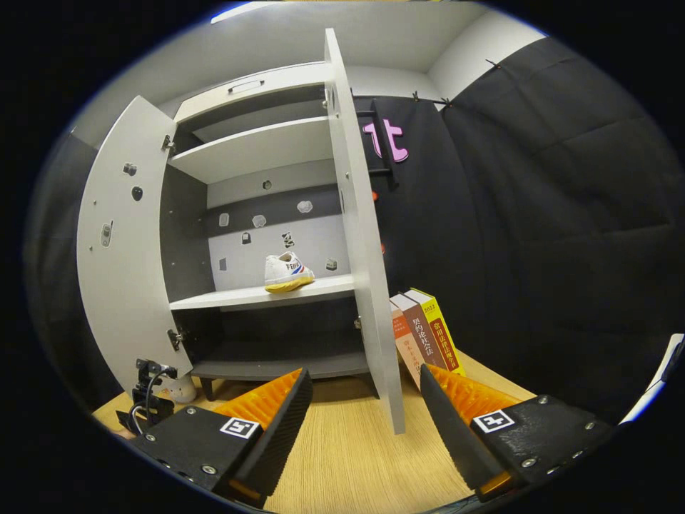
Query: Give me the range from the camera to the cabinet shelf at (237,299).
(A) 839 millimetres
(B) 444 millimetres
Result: B
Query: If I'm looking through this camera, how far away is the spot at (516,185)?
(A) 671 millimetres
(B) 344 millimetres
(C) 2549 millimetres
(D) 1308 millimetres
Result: A
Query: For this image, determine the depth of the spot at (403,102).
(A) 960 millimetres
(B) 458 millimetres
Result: A
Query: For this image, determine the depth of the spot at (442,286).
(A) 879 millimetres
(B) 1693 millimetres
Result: A
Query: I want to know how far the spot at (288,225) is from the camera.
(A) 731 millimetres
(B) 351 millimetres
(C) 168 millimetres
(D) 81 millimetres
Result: A
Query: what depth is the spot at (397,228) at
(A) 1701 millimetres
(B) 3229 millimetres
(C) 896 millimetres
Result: C
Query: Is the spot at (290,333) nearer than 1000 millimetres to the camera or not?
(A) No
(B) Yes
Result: B
